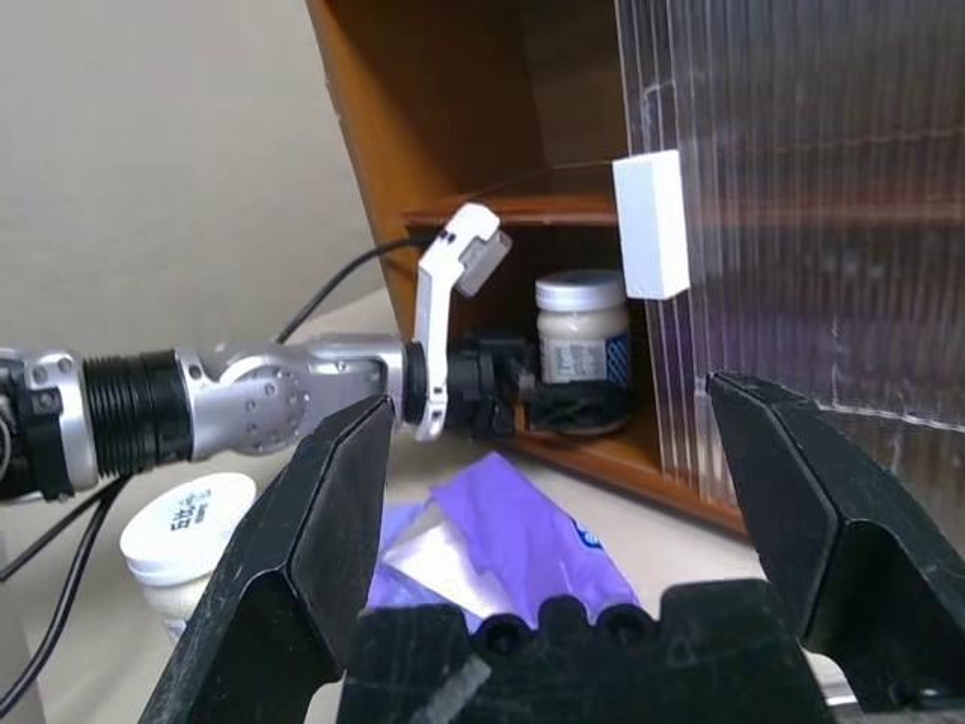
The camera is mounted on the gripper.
From this vantage point, how far off is the white bottle at (x=581, y=323)? In inches, please.

12.8 inches

Hey, how wide's the white bottle at (x=581, y=323)? In inches, please.

2.0 inches

